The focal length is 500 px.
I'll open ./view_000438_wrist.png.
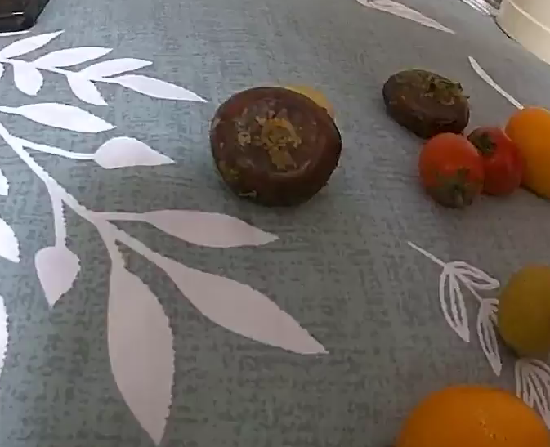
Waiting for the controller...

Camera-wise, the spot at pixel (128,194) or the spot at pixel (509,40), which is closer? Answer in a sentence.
In the depth comparison of the spot at pixel (128,194) and the spot at pixel (509,40), the closer one is the spot at pixel (128,194).
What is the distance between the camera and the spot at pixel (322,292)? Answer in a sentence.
The estimated depth of the spot at pixel (322,292) from the camera is 14.9 cm.
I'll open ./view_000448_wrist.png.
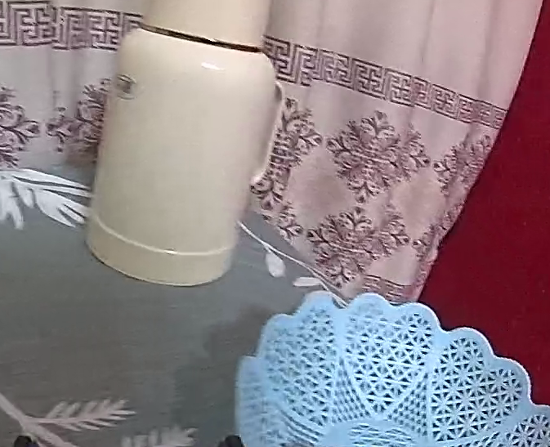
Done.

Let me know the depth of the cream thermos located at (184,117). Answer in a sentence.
In this image, the depth of the cream thermos located at (184,117) is roughly 33.3 cm.
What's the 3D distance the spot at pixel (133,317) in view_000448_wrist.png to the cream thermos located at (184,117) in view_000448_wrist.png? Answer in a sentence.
The distance from the spot at pixel (133,317) in view_000448_wrist.png to the cream thermos located at (184,117) in view_000448_wrist.png is 13.9 cm.
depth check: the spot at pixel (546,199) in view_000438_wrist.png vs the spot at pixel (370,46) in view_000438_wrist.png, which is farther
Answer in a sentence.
Seen from the camera, of the spot at pixel (546,199) in view_000438_wrist.png and the spot at pixel (370,46) in view_000438_wrist.png the further one is the spot at pixel (370,46) in view_000438_wrist.png.
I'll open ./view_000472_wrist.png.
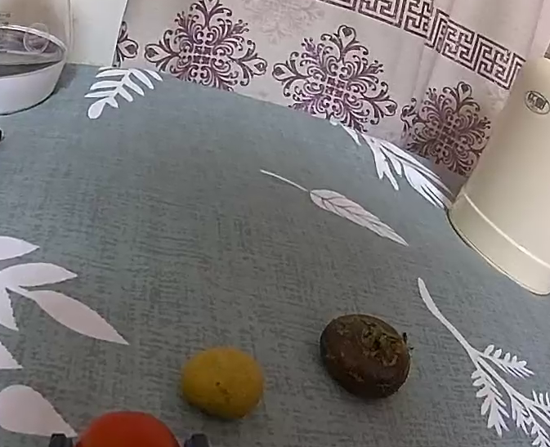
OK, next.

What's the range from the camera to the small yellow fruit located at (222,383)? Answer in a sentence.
The depth of the small yellow fruit located at (222,383) is 16.1 cm.
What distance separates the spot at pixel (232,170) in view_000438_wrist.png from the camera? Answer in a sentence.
The camera is separated from the spot at pixel (232,170) in view_000438_wrist.png by 16.4 cm.
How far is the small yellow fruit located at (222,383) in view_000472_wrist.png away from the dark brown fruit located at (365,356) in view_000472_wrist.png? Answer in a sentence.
The dark brown fruit located at (365,356) in view_000472_wrist.png lies at a distance from the small yellow fruit located at (222,383) in view_000472_wrist.png of about 7.1 cm.
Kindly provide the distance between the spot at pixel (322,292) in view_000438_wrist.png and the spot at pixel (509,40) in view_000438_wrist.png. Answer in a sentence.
The Euclidean distance from the spot at pixel (322,292) in view_000438_wrist.png to the spot at pixel (509,40) in view_000438_wrist.png measures 36.6 cm.
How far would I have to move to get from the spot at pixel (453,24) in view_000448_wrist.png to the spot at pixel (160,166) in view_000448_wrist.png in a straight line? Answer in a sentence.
A string stretched from the spot at pixel (453,24) in view_000448_wrist.png to the spot at pixel (160,166) in view_000448_wrist.png would measure 69.9 cm.
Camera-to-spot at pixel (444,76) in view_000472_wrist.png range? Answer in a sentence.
From the lens, the spot at pixel (444,76) in view_000472_wrist.png is about 62.3 cm away.
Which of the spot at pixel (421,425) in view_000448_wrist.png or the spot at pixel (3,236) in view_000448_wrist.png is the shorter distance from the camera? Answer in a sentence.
Comparing the spot at pixel (421,425) in view_000448_wrist.png and the spot at pixel (3,236) in view_000448_wrist.png, the smaller distance from the camera belongs to the spot at pixel (421,425) in view_000448_wrist.png.
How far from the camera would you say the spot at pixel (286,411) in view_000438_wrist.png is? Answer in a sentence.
The photo places the spot at pixel (286,411) in view_000438_wrist.png at a depth of 11.8 cm.
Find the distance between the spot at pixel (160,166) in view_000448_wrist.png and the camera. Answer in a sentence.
The range from the camera to the spot at pixel (160,166) in view_000448_wrist.png is 34.4 cm.
